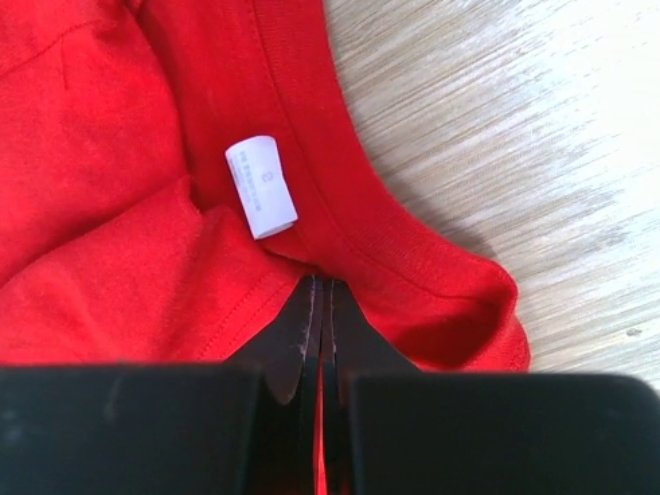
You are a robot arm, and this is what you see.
Depth reading at the white label seen at (261, 186)?
A: 0.24m
B: 0.40m
C: 0.66m
D: 0.15m
D: 0.15m
Depth estimate for the spot at pixel (81, 252), please.
A: 0.25m
B: 0.16m
B: 0.16m
Is the spot at pixel (125, 358) nearer to the point the photo was taken from than the spot at pixel (609, 137)?
A: Yes
B: No
B: No
